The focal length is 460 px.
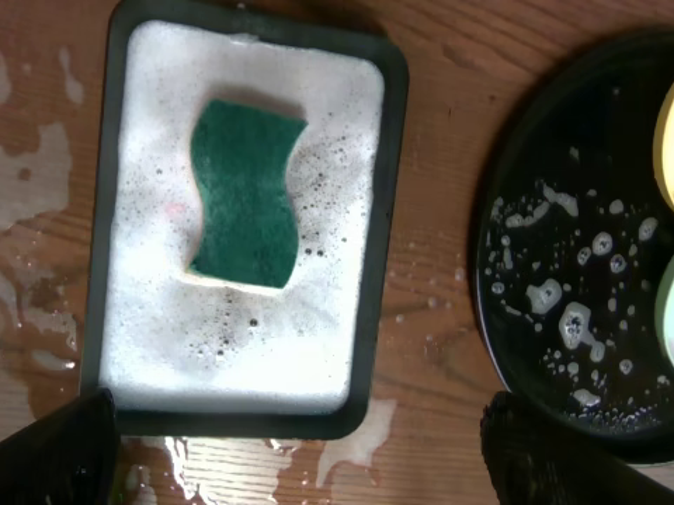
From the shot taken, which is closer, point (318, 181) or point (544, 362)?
point (318, 181)

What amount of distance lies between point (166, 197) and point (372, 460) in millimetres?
256

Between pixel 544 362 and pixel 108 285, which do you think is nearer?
pixel 108 285

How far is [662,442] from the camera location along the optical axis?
42.9 cm

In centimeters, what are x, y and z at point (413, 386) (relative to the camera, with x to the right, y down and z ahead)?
(6.0, 10.6, 36.7)

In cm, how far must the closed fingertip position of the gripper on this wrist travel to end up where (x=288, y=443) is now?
27.4

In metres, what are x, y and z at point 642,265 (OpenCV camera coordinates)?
(0.260, 0.011, 0.409)

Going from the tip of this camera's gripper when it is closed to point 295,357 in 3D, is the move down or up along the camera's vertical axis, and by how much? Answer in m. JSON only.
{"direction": "down", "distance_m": 0.041}

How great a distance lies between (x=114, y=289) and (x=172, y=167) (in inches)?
3.47

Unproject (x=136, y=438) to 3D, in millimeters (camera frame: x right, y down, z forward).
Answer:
(-142, 132, 312)

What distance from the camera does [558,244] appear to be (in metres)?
0.383

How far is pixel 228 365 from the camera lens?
0.314 meters

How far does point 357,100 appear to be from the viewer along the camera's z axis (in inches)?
12.69

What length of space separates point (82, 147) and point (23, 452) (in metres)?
0.272

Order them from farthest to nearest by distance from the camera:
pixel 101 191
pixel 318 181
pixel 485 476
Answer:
pixel 485 476
pixel 318 181
pixel 101 191

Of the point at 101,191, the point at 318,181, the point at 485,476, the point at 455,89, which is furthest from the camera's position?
the point at 485,476

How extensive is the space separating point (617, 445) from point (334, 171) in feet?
1.147

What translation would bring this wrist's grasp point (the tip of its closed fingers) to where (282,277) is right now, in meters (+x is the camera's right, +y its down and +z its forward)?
(-0.027, -0.018, 0.203)

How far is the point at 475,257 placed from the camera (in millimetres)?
360

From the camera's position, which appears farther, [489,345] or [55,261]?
[489,345]

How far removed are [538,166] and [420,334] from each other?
162mm

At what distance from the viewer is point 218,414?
315 millimetres

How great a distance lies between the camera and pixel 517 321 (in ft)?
1.245

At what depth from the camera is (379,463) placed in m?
0.366

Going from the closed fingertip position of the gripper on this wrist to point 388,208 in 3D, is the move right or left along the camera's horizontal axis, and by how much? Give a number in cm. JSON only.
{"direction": "right", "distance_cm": 4.5}

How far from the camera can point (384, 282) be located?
339 mm

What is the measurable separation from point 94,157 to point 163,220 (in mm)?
61
